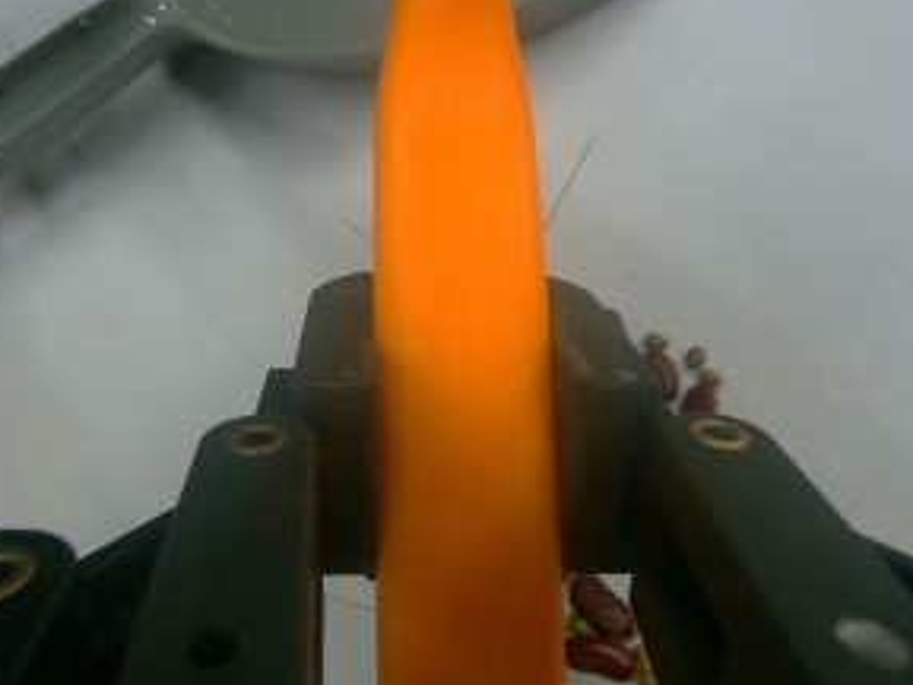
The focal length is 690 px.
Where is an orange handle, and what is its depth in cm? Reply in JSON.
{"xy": [467, 524], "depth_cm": 7.1}
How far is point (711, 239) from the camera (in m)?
0.188
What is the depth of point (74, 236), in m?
0.233
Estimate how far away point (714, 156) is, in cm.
19.7
